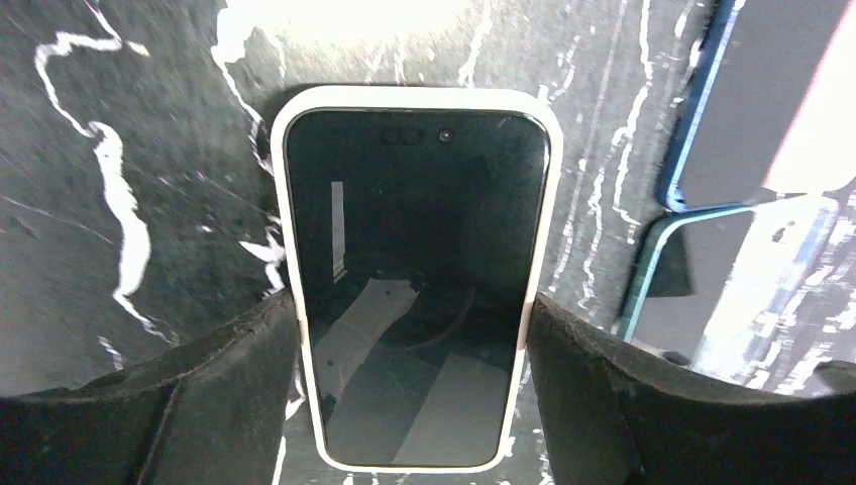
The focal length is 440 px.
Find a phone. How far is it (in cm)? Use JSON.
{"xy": [417, 167], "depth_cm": 11.5}
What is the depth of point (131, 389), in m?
0.064
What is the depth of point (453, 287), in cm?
13.2
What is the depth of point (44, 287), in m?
0.118
